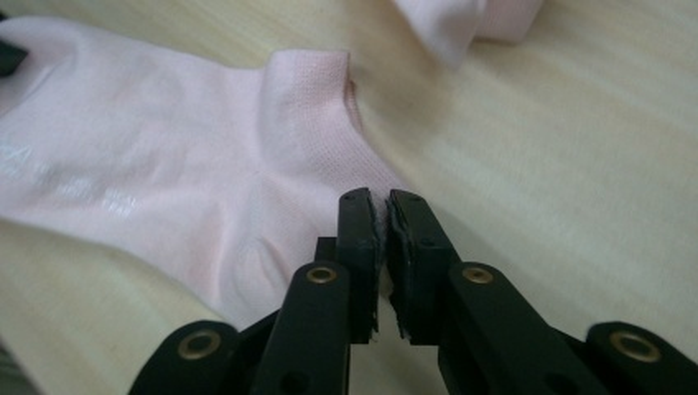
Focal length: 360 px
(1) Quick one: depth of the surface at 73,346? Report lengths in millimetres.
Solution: 118 millimetres
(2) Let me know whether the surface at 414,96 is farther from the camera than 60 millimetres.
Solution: Yes
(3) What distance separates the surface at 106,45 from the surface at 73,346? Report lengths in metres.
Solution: 0.103 metres
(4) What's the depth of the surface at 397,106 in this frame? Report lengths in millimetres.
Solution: 126 millimetres
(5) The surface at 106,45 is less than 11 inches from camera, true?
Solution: Yes
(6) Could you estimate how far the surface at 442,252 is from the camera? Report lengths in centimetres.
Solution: 7.2 centimetres
